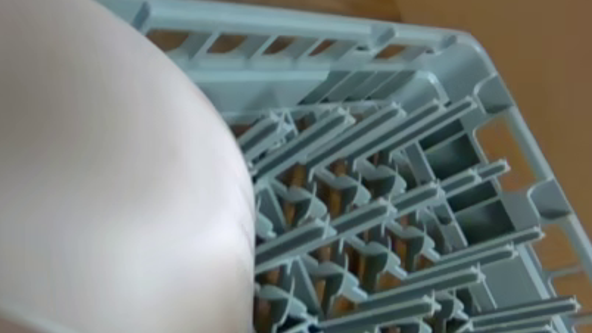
Ranking the surface at <282, 93> and the surface at <416, 214> by distance from the camera, which comes out farther?

the surface at <416, 214>

What's the 3D distance the surface at <282, 93> to the surface at <416, 214> in inches?

6.3 inches

Quick one: the surface at <429, 176> or the surface at <357, 286>, which is farther out from the camera?

the surface at <429, 176>

